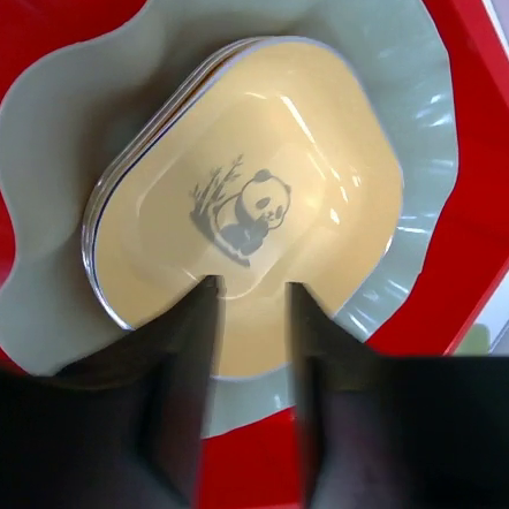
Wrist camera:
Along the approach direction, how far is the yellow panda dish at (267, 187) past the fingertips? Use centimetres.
9 centimetres more.

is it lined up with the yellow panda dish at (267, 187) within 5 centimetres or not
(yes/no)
Yes.

